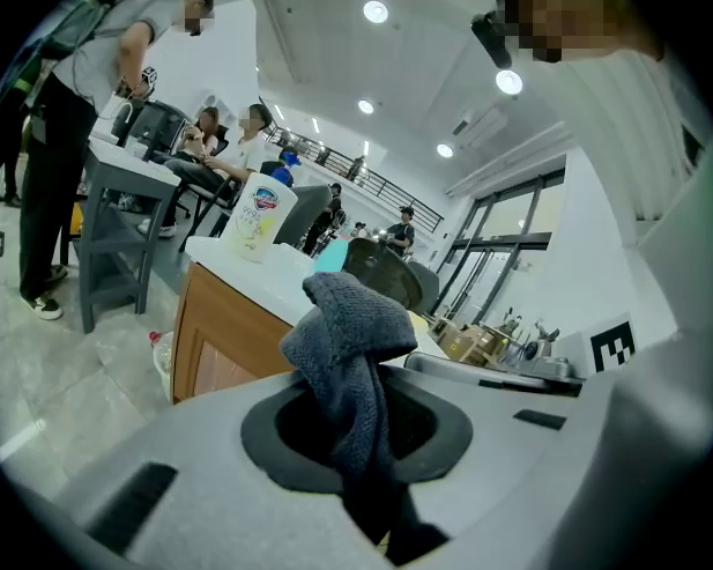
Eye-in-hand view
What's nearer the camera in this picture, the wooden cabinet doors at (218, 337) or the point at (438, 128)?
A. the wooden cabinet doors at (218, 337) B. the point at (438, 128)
A.
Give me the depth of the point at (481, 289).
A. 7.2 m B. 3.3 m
B.
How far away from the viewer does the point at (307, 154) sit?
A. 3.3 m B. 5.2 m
B.
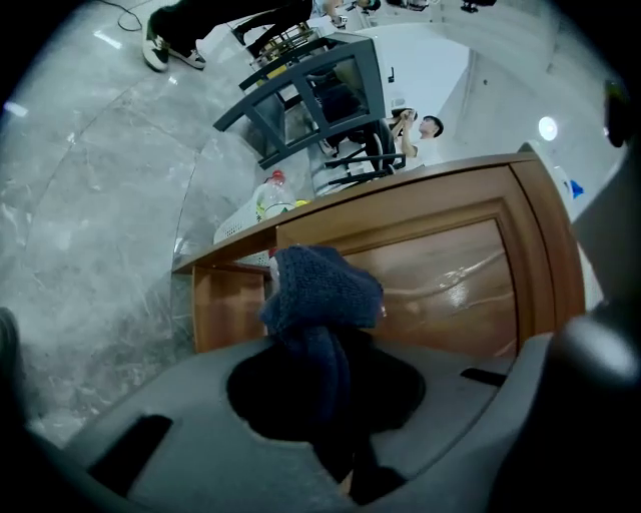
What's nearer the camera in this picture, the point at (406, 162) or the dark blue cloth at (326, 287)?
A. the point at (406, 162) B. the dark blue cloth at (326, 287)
B.
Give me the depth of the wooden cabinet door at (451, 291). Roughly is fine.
0.1 m
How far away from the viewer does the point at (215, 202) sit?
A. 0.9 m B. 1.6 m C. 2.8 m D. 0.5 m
D.
